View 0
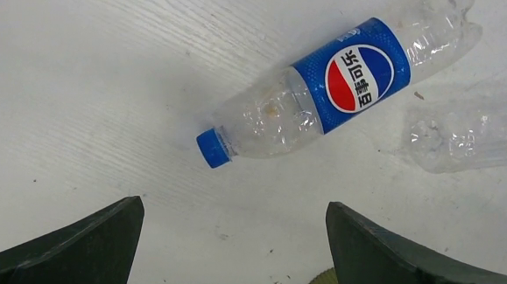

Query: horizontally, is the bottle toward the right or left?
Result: Right.
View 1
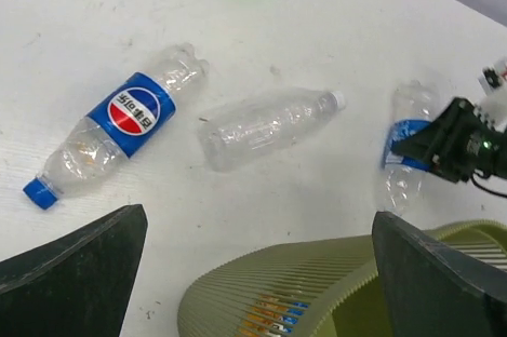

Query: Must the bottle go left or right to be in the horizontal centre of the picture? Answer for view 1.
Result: Right.
